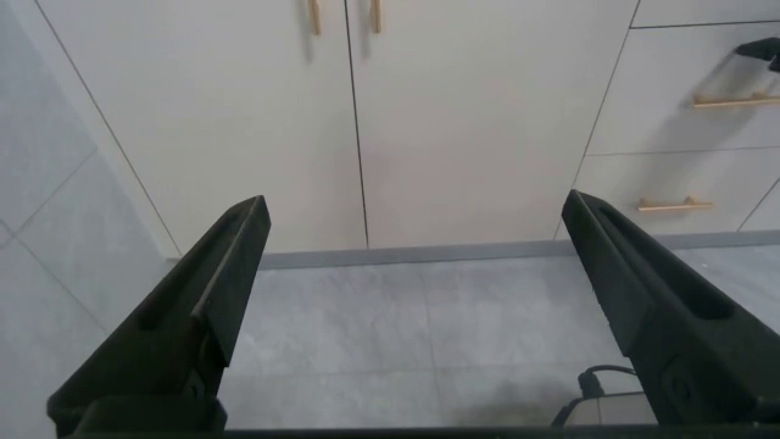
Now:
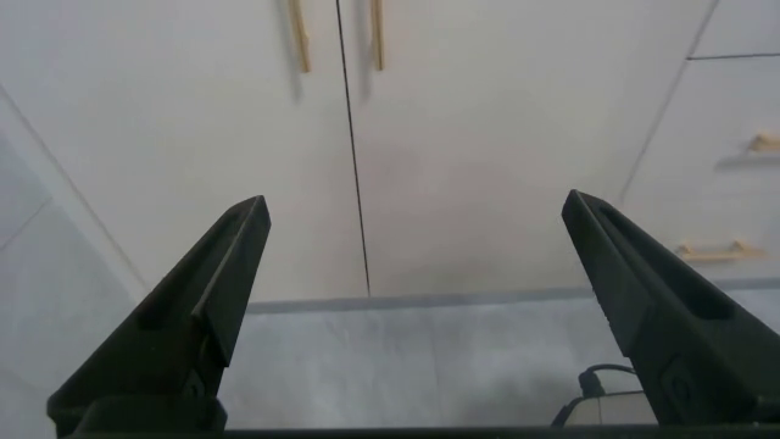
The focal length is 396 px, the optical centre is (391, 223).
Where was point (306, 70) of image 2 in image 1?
[317, 32]
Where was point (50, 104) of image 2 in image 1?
[106, 62]
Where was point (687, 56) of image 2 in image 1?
[631, 26]
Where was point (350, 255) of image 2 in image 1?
[351, 206]
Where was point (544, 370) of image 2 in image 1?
[523, 314]
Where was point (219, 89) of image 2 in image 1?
[245, 50]
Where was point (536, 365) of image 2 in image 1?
[517, 310]
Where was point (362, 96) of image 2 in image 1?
[362, 57]
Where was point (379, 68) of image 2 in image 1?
[377, 32]
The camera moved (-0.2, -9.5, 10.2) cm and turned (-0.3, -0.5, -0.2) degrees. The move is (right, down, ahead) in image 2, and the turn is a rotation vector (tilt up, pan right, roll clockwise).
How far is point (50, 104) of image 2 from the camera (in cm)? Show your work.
In image 1: (106, 62)
Lens distortion: small
With the camera's turn undone = (106, 62) rotated by (0.3, 0.5, 0.2) degrees = (111, 60)
Parallax in x = 111 - 50 = 61 px
Pixels from centre = 111 - 391 = -280 px
Depth = (focal length · move right - pixels from centre · move ahead) / parallax = (396 · (-0.2) - (-280) · 10.2) / 61 = (-79.2 - (-2856)) / 61 = 2776.8 / 61 = 45.5 cm
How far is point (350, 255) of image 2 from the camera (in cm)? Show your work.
In image 1: (351, 206)
Lens distortion: small
With the camera's turn undone = (351, 206) rotated by (0.3, 0.5, 0.2) degrees = (355, 204)
Parallax in y = 204 - 255 = -51 px
Pixels from centre = 204 - 223 = -19 px
Depth = (focal length · move down - pixels from centre · move ahead) / parallax = (396 · (-9.5) - (-19) · 10.2) / (-51) = (-3762 - (-193.8)) / (-51) = -3568.2 / (-51) = 70.0 cm
